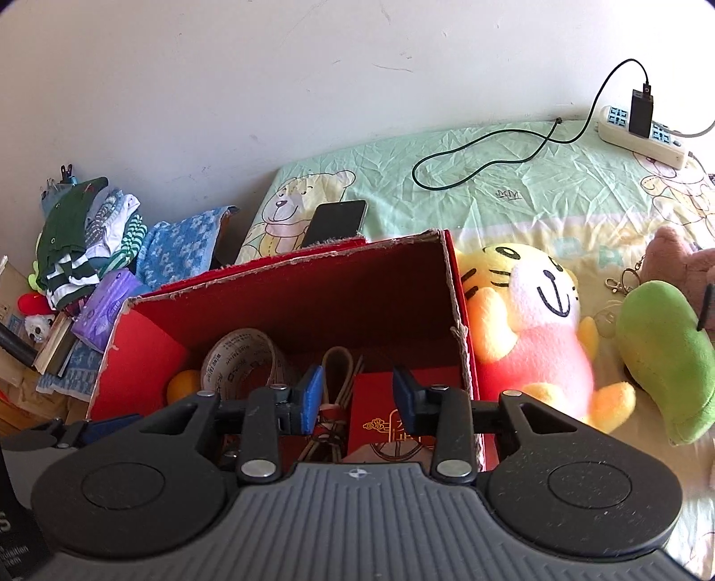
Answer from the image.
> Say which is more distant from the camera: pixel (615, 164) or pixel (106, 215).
pixel (106, 215)
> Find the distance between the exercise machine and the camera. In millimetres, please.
I can't see the exercise machine here.
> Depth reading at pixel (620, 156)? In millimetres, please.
Pixel (620, 156) sits about 357 millimeters away.
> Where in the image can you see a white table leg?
The camera can't see the white table leg from here.
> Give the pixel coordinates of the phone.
(335, 221)
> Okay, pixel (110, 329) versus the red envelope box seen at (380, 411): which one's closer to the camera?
The red envelope box seen at (380, 411) is closest.
